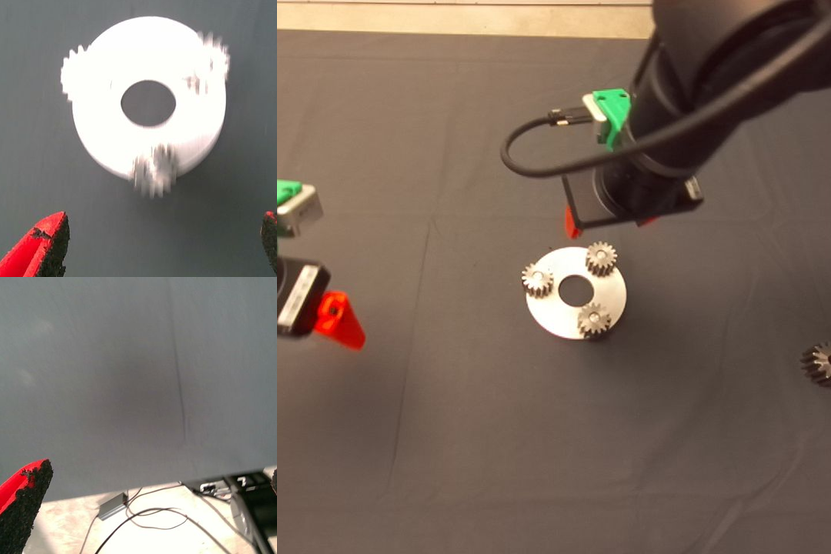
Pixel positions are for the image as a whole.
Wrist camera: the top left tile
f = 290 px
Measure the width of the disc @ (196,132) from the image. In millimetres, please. approximately 150 mm
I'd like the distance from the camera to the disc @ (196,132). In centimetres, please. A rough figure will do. approximately 26 cm
